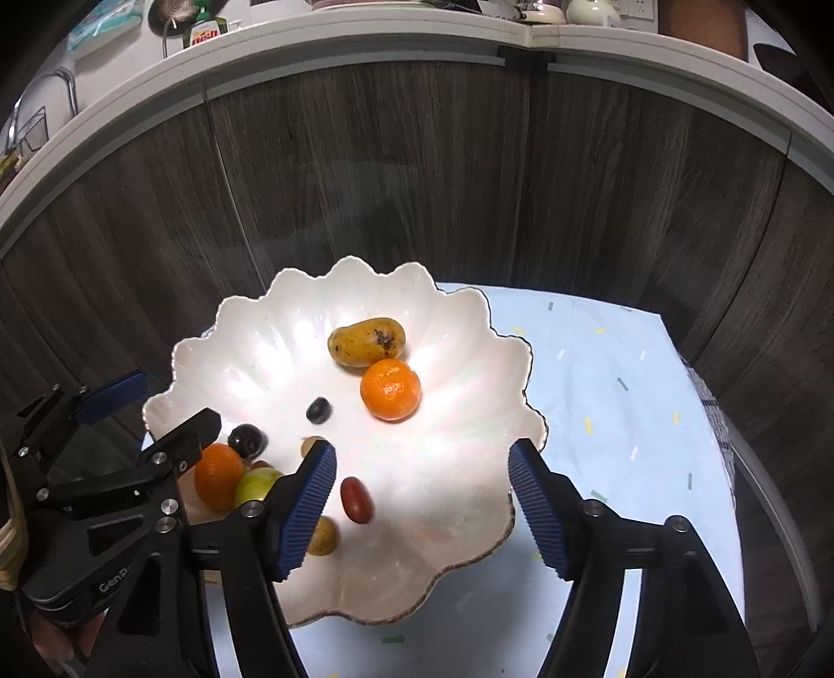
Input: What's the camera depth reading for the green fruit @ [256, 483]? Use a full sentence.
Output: From the viewpoint of this photo, the green fruit @ [256, 483] is 163 mm away.
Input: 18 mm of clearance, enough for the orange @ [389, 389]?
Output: no
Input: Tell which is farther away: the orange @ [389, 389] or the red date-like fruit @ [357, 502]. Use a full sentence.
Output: Of the orange @ [389, 389] and the red date-like fruit @ [357, 502], the one sitting further away is the orange.
